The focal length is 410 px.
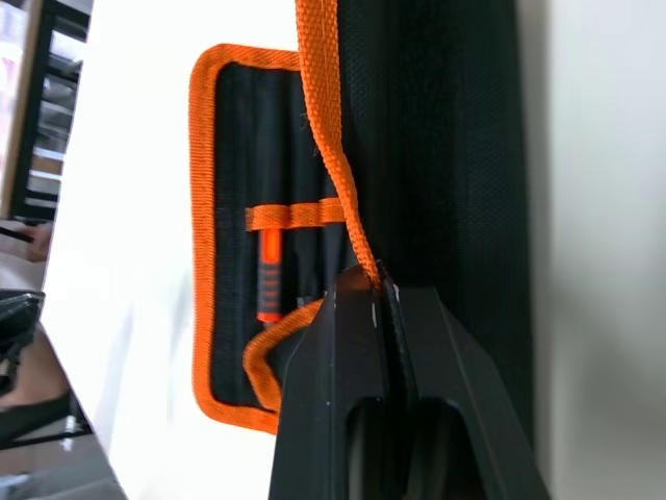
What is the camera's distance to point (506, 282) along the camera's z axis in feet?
0.360

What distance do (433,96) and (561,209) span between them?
46 millimetres

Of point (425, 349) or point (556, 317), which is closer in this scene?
point (425, 349)

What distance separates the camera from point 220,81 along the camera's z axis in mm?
172

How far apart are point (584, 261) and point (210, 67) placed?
0.156 meters

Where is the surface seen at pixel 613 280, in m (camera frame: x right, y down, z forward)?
(0.068, 0.008, 0.098)

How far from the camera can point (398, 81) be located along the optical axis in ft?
0.365

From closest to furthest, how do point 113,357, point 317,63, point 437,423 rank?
point 437,423 → point 317,63 → point 113,357

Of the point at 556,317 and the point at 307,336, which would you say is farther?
the point at 556,317

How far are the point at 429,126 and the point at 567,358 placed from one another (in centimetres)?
7.1

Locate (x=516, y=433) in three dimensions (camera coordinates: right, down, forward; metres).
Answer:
(0.025, 0.026, 0.056)

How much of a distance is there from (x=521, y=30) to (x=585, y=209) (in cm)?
5.4

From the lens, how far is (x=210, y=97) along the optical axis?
0.558ft

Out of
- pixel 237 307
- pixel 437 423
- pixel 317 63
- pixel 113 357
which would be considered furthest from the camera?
pixel 113 357

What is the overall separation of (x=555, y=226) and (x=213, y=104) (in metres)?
0.136

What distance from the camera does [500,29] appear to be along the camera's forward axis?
114 mm

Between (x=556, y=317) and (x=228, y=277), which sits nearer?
(x=556, y=317)

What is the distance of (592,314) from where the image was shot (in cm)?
10.1

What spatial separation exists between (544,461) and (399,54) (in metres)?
0.114

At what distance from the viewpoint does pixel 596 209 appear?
102mm

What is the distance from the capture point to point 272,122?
157 mm

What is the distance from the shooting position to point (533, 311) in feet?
0.360

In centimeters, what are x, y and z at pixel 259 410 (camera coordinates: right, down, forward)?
(-2.8, 6.3, 15.6)
